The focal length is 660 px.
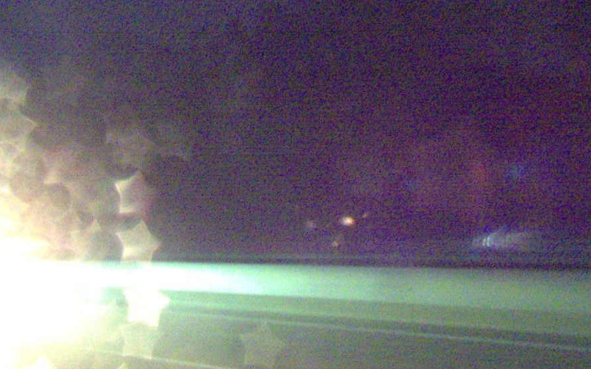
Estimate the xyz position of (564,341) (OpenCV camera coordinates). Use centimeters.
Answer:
(383, 224, 1043)

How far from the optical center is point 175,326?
11.2 m

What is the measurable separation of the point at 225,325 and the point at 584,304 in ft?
17.5

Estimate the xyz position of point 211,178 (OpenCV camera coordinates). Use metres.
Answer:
(-6.84, -0.50, 54.05)

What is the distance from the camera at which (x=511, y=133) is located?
4095 centimetres

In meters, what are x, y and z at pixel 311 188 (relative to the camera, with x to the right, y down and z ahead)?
(1.05, 0.35, 49.81)

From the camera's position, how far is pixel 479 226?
128 ft

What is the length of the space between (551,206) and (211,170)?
25.9 metres

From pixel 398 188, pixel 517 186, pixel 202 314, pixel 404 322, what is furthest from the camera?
pixel 398 188

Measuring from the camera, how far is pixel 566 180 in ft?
132

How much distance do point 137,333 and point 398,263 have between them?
5915 millimetres

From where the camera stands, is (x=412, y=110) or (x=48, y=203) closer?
(x=412, y=110)

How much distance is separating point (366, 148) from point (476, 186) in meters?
14.2

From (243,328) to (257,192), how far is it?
1563 inches

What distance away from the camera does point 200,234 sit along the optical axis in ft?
160

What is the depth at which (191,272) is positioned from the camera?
14.5 meters

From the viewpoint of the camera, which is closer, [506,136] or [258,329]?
[258,329]

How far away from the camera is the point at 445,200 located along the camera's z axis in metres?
44.3

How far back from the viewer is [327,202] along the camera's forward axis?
47973 millimetres

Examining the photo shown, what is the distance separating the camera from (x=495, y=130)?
1623 inches

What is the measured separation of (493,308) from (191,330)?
4.76 meters

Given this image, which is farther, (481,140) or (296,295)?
(481,140)

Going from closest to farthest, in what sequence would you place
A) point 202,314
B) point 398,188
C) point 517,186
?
point 202,314, point 517,186, point 398,188
